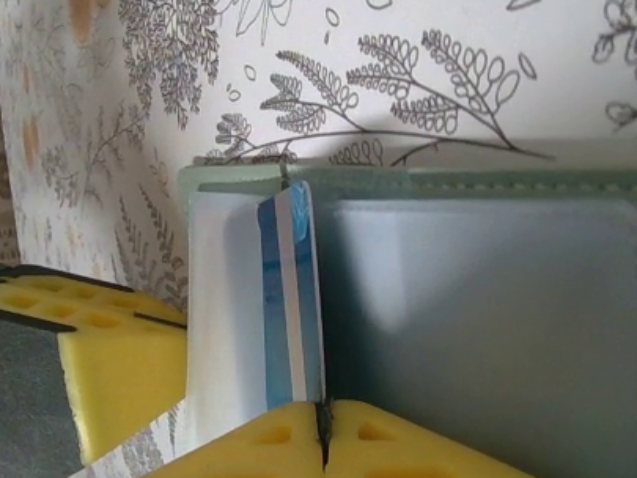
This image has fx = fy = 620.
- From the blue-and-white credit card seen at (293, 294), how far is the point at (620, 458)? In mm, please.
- About 59 mm apart.
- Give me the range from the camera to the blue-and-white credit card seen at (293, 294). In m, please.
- Maybe 0.114 m.
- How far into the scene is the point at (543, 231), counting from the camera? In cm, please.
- Its depth is about 7.9 cm.
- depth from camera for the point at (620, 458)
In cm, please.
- About 7.4 cm.
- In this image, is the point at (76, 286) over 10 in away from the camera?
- No.
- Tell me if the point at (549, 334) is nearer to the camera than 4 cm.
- No.
